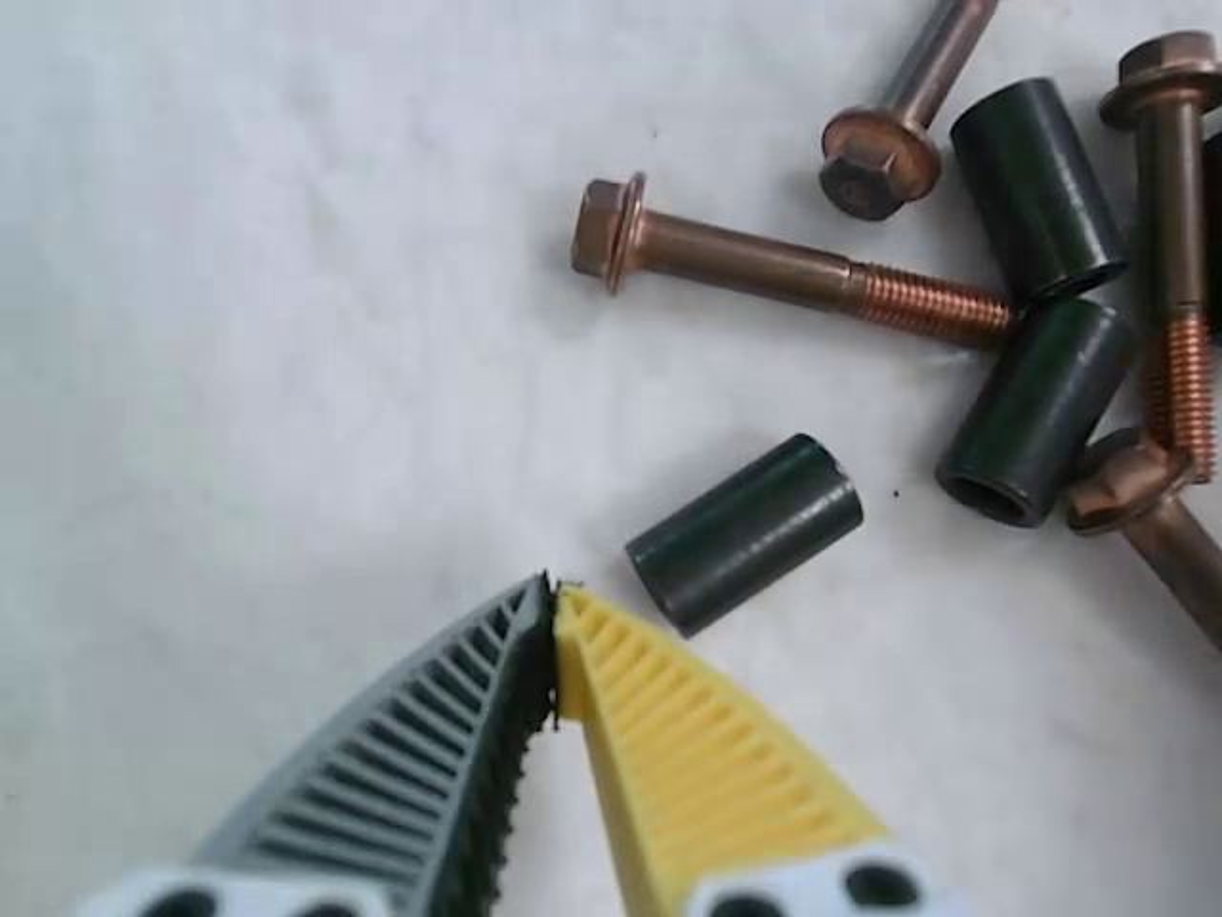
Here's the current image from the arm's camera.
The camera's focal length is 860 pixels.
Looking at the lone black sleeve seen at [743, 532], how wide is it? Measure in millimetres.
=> 18 millimetres
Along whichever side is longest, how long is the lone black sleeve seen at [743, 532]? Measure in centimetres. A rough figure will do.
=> 4 centimetres
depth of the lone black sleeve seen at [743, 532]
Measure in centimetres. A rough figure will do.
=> 14 centimetres
